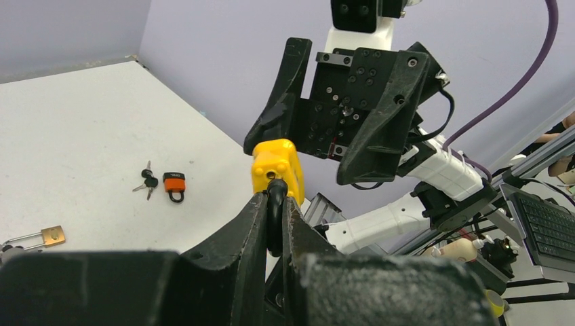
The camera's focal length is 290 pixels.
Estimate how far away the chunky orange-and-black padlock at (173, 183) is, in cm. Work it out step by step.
True size ≈ 6.6 cm
Edges: (173, 172), (175, 202)
Apparent size = sqrt((175 - 173)^2 + (202 - 172)^2) = 30 px
Depth = focal length * true size / apparent size = 290 * 6.6 / 30 = 63.8 cm
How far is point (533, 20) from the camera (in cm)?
58.8
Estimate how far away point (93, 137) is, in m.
0.64
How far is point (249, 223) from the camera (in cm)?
10.2
